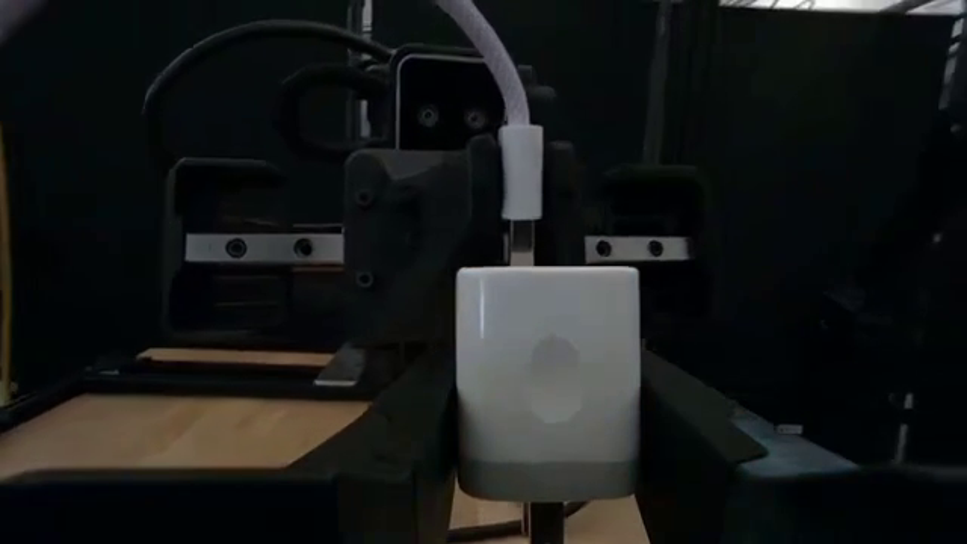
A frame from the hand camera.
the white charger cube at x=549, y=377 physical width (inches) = 1.2
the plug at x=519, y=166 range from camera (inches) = 3.9
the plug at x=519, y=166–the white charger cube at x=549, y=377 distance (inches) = 1.7
